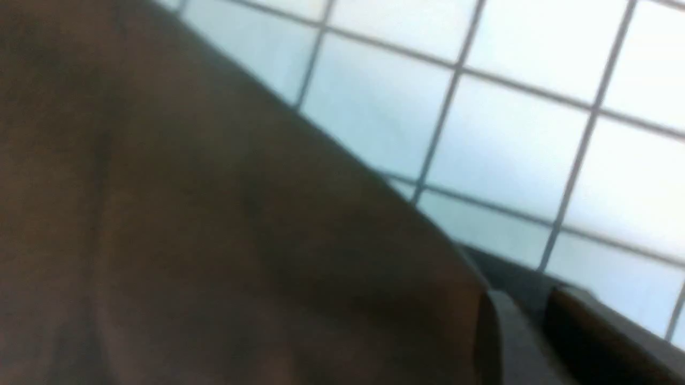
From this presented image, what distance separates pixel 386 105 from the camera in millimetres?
156

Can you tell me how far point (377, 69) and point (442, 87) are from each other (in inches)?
0.85

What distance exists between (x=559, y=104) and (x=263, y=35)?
0.316 ft

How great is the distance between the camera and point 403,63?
0.155m

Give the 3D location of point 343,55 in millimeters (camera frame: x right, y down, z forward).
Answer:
(-3, -47, 157)

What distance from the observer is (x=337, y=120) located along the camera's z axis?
0.157 metres

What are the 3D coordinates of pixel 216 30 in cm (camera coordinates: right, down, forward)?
(-4.4, -5.5, 15.8)

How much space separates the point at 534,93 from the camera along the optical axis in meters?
0.152

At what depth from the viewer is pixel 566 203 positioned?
15.3cm

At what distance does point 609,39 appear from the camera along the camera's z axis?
0.150 meters

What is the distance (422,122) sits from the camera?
15.5cm

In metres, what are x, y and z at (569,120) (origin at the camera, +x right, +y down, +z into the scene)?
(0.068, -0.025, 0.152)

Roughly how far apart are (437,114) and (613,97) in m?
0.054

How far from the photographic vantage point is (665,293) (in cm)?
15.4

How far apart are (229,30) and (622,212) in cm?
13.7

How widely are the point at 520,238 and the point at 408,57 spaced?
68mm

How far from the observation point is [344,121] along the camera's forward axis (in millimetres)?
157
